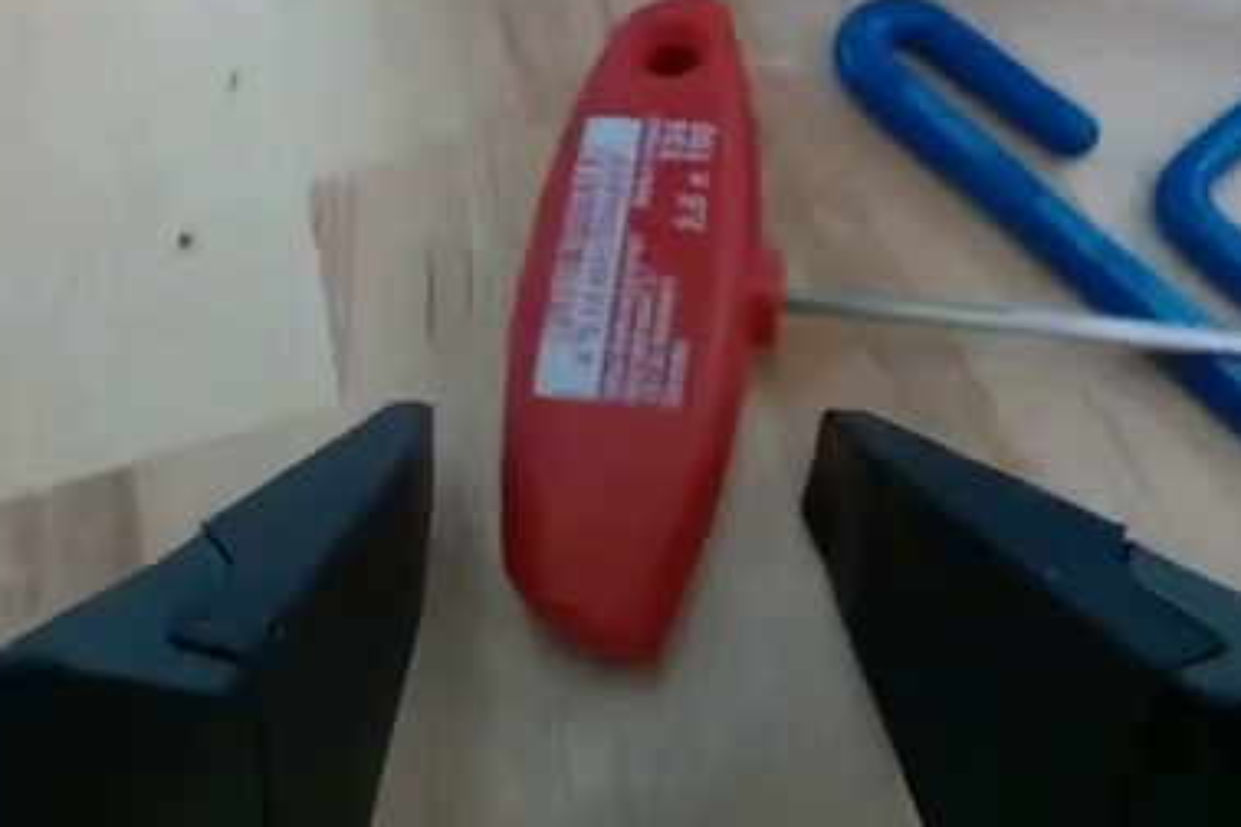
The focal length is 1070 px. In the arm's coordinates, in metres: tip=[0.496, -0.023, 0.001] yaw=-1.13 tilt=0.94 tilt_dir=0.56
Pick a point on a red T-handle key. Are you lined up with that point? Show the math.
Red T-handle key: pixel (622, 369)
Going straight down, the gripper lands at: (631, 463)
Gap right in the image ~ 0.000 m
Gap up in the image ~ 0.003 m
Image right, in the arm's axes = (cos(yaw), sin(yaw)) = (cos(-1.13), sin(-1.13)) = (0.427, -0.904)
Image up, in the arm's axes = (-sin(yaw), cos(yaw)) = (0.904, 0.427)
Move = gap right * image right + gap up * image up = 0.000 * (0.427, -0.904) + 0.003 * (0.904, 0.427) = (0.003, 0.001) m
Target = tip + move = (0.496, -0.023) + (0.003, 0.001) = (0.499, -0.022) m
Distance to move = sqrt(0.003**2 + 0.001**2) = 0.003 m
Lined up (within 0.02 m)? 0.003 < 0.02, so yes
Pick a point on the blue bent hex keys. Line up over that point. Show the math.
Blue bent hex keys: pixel (1108, 254)
Going straight down, the gripper lands at: (631, 463)
Gap right in the image ~ 0.051 m
Gap up in the image ~ 0.019 m
Image right, in the arm's axes = (cos(yaw), sin(yaw)) = (cos(-1.13), sin(-1.13)) = (0.427, -0.904)
Image up, in the arm's axes = (-sin(yaw), cos(yaw)) = (0.904, 0.427)
Move = gap right * image right + gap up * image up = 0.051 * (0.427, -0.904) + 0.019 * (0.904, 0.427) = (0.039, -0.038) m
Target = tip + move = (0.496, -0.023) + (0.039, -0.038) = (0.535, -0.061) m
Distance to move = sqrt(0.039**2 + (-0.038)**2) = 0.054 m
Lined up before moving (within 0.02 m)? 0.054 >= 0.02, so no
